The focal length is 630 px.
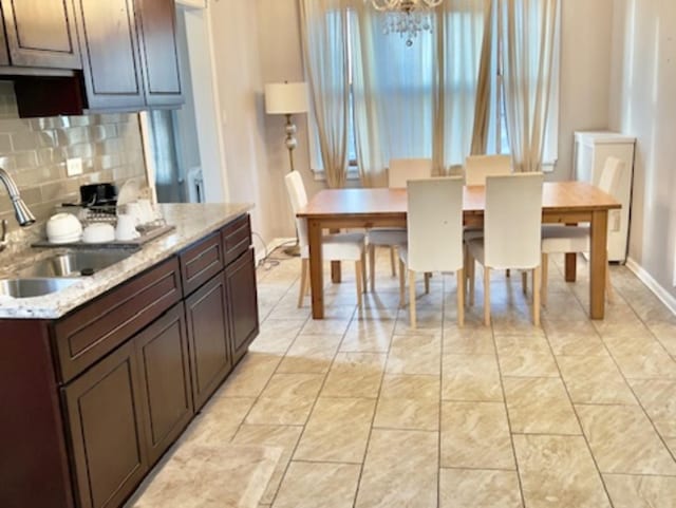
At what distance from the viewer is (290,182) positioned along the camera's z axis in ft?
14.7

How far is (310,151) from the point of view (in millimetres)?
6395

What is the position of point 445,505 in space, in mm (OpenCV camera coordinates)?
(391, 916, 2279)

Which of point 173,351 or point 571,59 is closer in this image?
point 173,351

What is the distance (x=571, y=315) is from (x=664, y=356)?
2.50 feet

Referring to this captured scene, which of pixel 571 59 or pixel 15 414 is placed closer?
pixel 15 414

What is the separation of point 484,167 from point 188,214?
269 centimetres

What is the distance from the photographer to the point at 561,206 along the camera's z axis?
391cm

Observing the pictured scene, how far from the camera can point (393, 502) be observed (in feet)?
7.59

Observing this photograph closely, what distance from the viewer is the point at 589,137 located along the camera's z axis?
527 centimetres

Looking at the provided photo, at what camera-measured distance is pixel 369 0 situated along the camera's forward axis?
226 inches

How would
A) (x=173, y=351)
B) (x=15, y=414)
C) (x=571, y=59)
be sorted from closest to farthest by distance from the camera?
1. (x=15, y=414)
2. (x=173, y=351)
3. (x=571, y=59)

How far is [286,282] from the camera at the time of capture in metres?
5.25

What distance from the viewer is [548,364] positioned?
11.2ft

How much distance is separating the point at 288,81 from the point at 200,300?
12.7 feet

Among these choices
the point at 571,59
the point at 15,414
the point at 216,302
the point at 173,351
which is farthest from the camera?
the point at 571,59

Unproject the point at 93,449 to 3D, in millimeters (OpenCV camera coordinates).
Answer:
(-797, 637, 2037)

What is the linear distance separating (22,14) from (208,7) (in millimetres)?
2755

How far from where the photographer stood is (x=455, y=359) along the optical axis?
11.7 ft

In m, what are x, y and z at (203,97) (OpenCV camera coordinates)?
(-1.05, -1.22, 4.89)

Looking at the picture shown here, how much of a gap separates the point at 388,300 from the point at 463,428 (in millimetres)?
1914

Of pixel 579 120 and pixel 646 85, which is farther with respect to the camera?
pixel 579 120

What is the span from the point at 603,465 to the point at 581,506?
308mm
